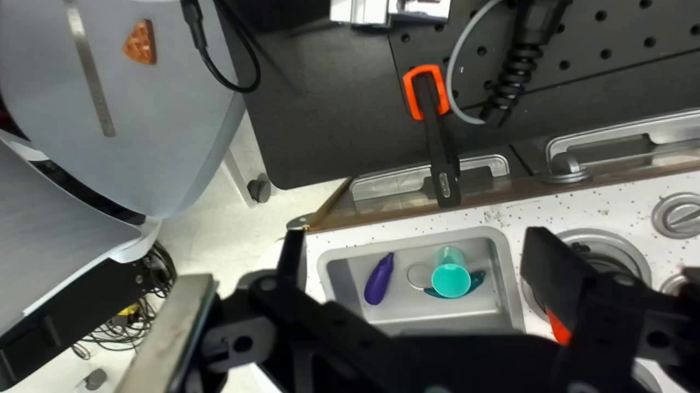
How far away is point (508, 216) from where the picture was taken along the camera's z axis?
1.569ft

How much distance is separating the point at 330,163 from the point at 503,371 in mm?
265

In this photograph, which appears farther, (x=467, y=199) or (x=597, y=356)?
(x=467, y=199)

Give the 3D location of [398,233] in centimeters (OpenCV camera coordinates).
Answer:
(6.5, 4.8, 52.3)

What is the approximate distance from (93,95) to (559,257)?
753mm

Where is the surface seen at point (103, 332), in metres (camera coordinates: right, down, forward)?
(-0.898, 0.498, 1.469)

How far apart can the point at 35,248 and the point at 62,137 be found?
20.8 cm

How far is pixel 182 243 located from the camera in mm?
1232

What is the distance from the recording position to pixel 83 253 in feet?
2.13

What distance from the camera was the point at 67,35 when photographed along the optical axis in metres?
0.63

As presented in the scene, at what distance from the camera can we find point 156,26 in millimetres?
577

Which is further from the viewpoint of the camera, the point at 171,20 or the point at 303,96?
the point at 171,20

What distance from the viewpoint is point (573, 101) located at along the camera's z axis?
0.28 metres

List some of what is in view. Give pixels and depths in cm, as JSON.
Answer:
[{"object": "purple eggplant", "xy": [378, 278], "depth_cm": 60.9}]

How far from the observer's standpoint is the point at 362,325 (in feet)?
0.29

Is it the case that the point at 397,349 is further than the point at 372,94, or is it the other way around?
the point at 372,94

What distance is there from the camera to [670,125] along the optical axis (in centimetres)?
51.4

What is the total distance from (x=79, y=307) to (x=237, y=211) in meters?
0.46
